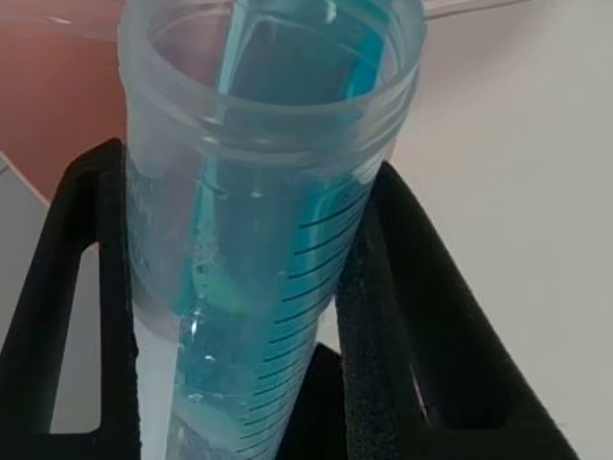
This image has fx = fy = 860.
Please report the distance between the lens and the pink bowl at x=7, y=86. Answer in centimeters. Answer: 26.7
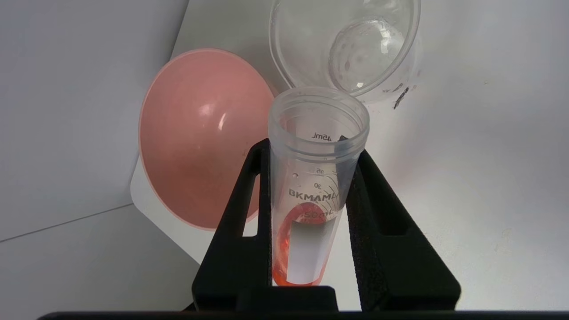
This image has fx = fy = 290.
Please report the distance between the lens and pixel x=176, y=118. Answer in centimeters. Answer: 28.4
